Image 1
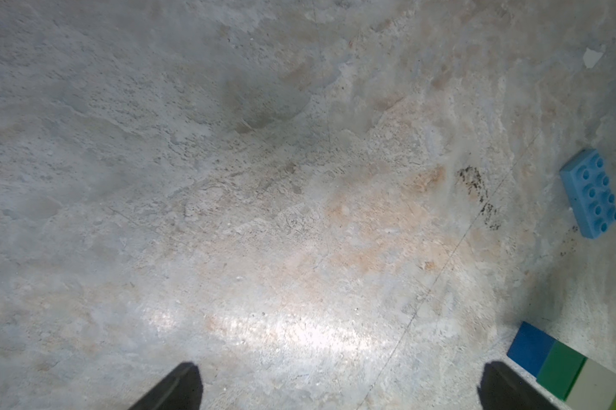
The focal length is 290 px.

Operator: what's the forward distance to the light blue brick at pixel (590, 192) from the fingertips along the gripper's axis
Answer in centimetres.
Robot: About 15 cm, forward only.
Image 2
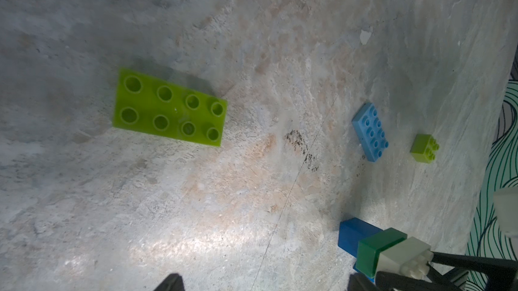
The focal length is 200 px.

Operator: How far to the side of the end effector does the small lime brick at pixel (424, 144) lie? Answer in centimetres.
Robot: Roughly 24 cm right for the small lime brick at pixel (424, 144).
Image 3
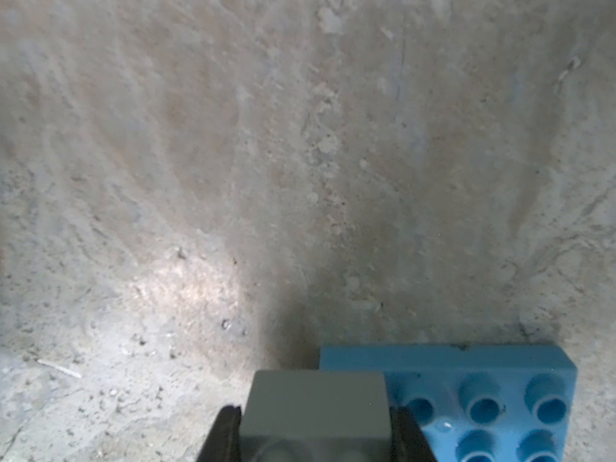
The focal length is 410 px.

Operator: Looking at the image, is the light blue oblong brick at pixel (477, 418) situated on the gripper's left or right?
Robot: The answer is right.
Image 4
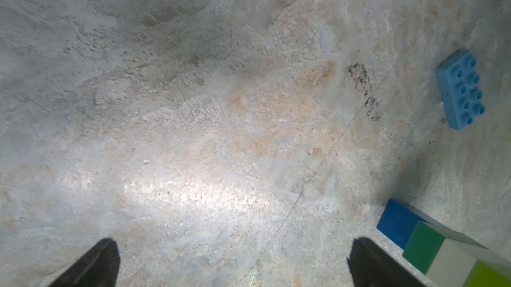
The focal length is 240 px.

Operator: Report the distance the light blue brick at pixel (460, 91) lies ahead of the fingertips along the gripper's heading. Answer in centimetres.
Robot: 14 cm or so.
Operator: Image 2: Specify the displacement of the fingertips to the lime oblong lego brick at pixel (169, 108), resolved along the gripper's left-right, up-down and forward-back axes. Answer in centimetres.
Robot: Move 6 cm left, 6 cm up and 7 cm forward.
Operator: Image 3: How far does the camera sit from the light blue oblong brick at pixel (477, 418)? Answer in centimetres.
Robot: 10 cm.
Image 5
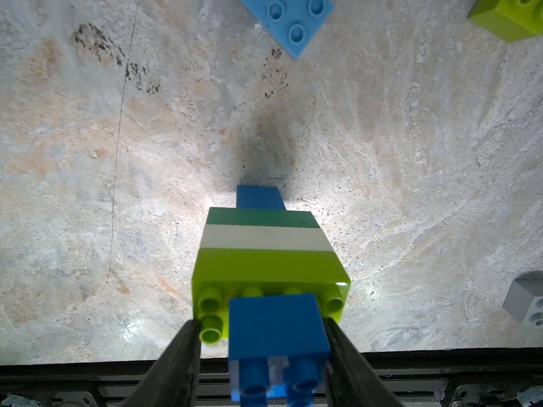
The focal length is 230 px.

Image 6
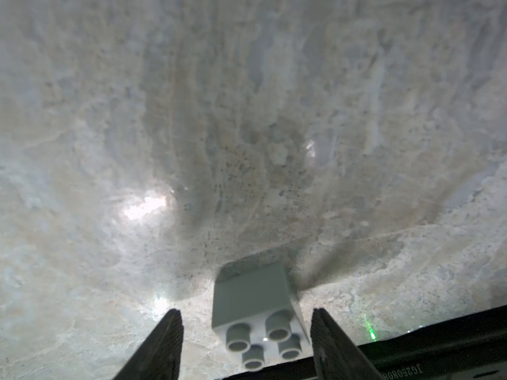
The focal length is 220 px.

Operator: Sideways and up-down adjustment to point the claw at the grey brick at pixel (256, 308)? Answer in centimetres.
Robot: About 0 cm right and 2 cm up.
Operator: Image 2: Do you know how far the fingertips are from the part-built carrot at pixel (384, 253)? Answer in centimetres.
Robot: roughly 16 cm
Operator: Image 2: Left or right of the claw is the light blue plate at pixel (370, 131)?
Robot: right
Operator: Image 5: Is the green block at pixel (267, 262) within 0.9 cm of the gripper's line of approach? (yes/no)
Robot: No
